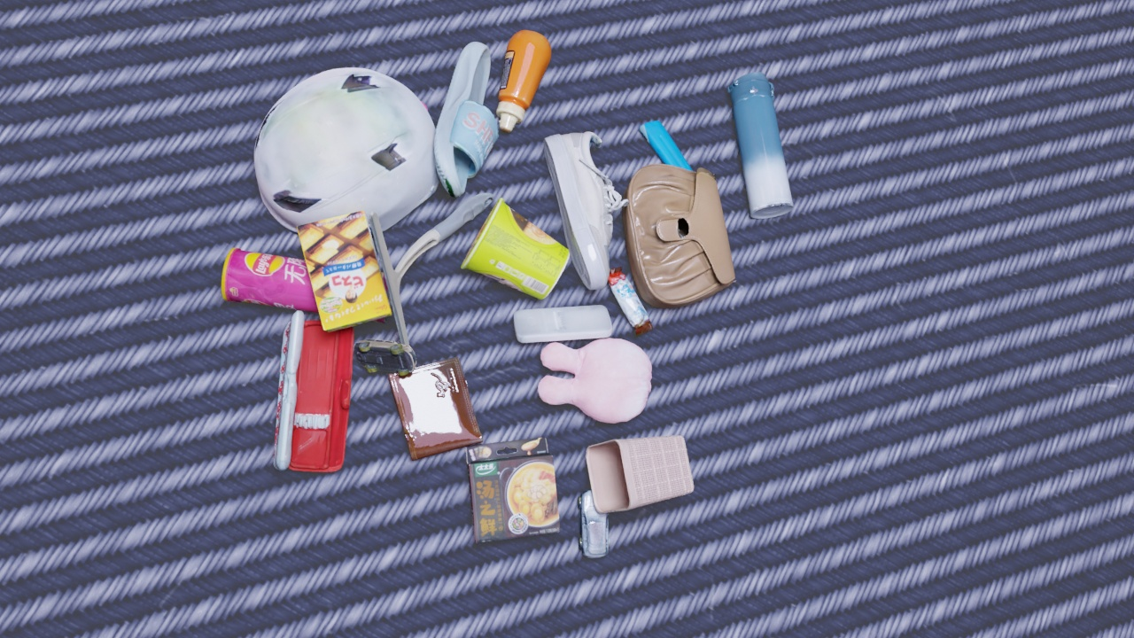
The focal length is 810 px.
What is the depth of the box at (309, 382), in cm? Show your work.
Edges: (317, 321), (306, 472)
Physical size: about 19.4 cm
Apparent size = sqrt((317 - 306)^2 + (472 - 321)^2) = 151 px
Depth = focal length * physical size / apparent size = 810 * 19.4 / 151 = 104.1 cm
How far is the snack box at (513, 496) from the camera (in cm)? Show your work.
Edges: (506, 442), (518, 537)
Physical size: about 12.8 cm
Apparent size = sqrt((518 - 506)^2 + (537 - 442)^2) = 96 px
Depth = focal length * physical size / apparent size = 810 * 12.8 / 96 = 108.0 cm
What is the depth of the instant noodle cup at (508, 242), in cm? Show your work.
Edges: (479, 231), (560, 277)
Physical size: about 12.9 cm
Apparent size = sqrt((560 - 479)^2 + (277 - 231)^2) = 93 px
Depth = focal length * physical size / apparent size = 810 * 12.9 / 93 = 112.4 cm
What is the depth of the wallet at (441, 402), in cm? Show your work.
Edges: (422, 365), (447, 451)
Physical size: about 12.1 cm
Apparent size = sqrt((447 - 422)^2 + (451 - 365)^2) = 90 px
Depth = focal length * physical size / apparent size = 810 * 12.1 / 90 = 108.9 cm
